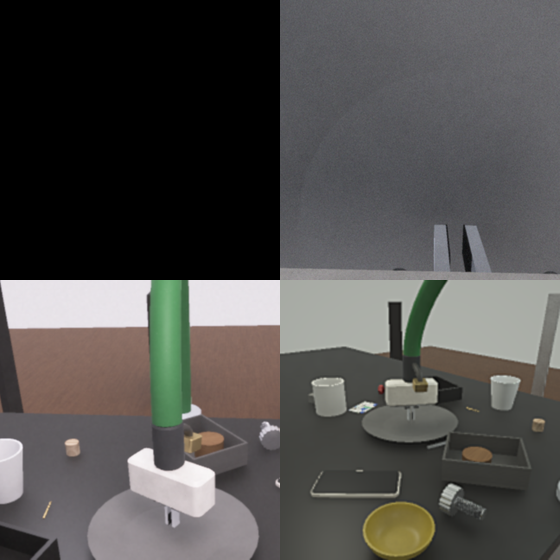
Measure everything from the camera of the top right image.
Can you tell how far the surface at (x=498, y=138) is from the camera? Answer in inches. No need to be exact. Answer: It's 5in away.
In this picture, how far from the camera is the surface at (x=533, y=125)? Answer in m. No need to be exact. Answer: I'd say 0.12m.
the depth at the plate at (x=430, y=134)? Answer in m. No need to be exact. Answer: 0.12m from the camera.
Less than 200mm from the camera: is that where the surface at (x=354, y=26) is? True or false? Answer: True
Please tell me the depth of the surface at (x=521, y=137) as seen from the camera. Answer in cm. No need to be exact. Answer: About 12cm.
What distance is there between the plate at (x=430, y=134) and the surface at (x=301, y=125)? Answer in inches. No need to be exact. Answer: About 2in apart.
